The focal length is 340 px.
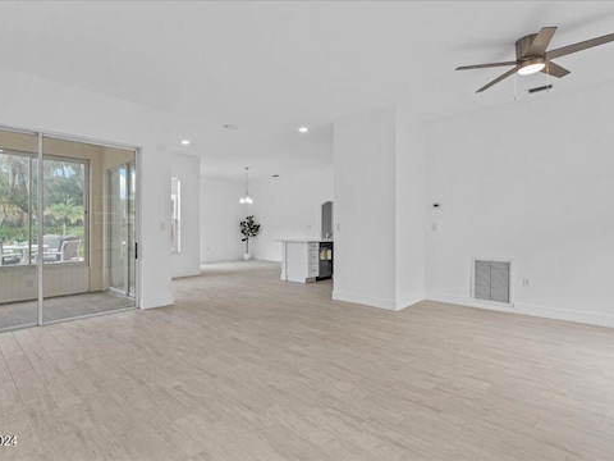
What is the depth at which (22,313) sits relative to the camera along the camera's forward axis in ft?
13.6

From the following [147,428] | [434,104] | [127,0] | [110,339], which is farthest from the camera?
[434,104]

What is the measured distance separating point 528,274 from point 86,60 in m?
6.05

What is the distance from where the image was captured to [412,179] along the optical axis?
5.51 m

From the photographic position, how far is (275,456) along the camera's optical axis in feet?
5.87

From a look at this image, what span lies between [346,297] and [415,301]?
1068mm

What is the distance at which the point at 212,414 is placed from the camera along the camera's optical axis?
2158 millimetres

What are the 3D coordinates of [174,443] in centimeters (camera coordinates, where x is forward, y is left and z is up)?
(184, 73, -117)

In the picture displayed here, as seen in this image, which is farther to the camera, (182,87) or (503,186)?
(503,186)

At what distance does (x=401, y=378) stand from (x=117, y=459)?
2036mm

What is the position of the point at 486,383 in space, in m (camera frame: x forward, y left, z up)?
(2.77, -1.36, -1.17)

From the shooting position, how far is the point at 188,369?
9.25 ft

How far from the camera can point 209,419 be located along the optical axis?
6.88 ft

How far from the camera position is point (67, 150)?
173 inches

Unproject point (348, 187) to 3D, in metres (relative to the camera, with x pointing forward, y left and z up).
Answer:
(5.54, -0.64, 0.68)

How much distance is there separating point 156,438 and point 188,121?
491 cm

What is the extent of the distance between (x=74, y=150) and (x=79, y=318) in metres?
2.26

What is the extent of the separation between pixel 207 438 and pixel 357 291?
12.5 feet

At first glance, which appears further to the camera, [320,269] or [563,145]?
[320,269]

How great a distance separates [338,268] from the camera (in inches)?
224

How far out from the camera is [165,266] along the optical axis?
502 centimetres

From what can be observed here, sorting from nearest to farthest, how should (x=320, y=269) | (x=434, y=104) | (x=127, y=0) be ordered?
(x=127, y=0) → (x=434, y=104) → (x=320, y=269)

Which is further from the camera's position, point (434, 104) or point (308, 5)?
point (434, 104)
